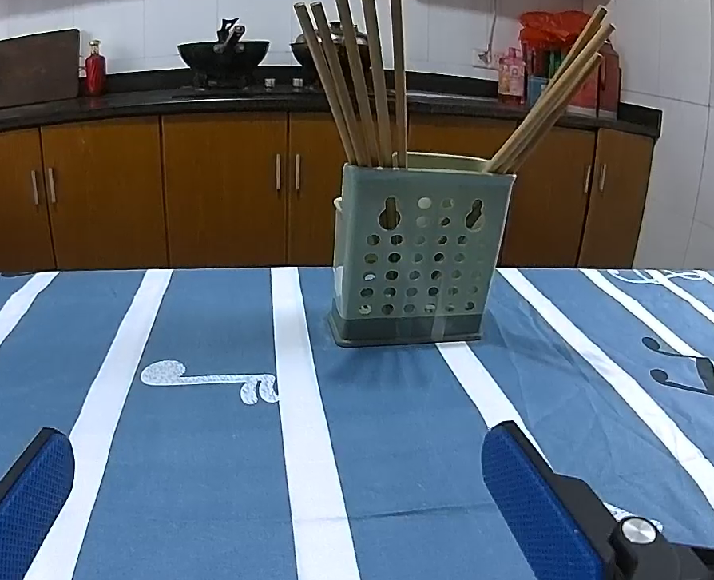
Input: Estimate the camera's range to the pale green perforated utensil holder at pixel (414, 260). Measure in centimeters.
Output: 37.4
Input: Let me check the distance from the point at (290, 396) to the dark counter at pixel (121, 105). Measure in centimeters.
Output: 129.1
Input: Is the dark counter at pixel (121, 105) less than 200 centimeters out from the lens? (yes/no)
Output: yes
